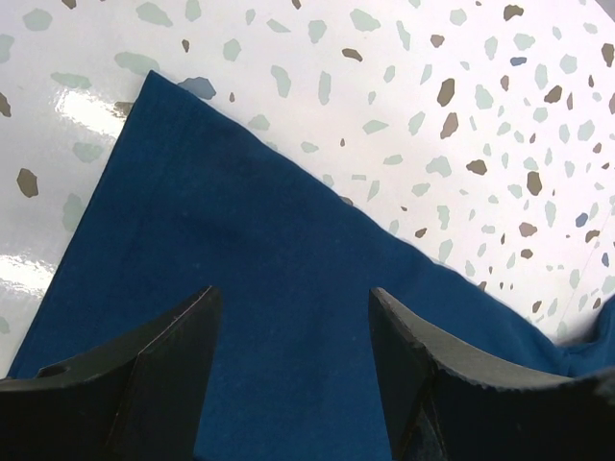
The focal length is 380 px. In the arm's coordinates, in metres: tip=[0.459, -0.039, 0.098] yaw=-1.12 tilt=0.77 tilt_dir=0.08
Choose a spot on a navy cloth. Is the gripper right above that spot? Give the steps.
Navy cloth: pixel (239, 239)
Where the gripper would land: (251, 256)
Gap right in the picture ≈ -0.007 m
Gap up in the picture ≈ 0.011 m
Picture right, in the arm's axes = (cos(yaw), sin(yaw)) = (cos(-1.12), sin(-1.12)) = (0.436, -0.900)
Picture up, in the arm's axes = (-sin(yaw), cos(yaw)) = (0.900, 0.436)
Move = gap right × picture right + gap up × picture up = -0.007 × (0.436, -0.900) + 0.011 × (0.900, 0.436) = (0.007, 0.011) m
Target = tip + move = (0.459, -0.039) + (0.007, 0.011) = (0.466, -0.028) m
Length of the move = √(0.007² + 0.011²) = 0.013 m
Lined up (within 0.02 m)? 0.013 < 0.02, so yes
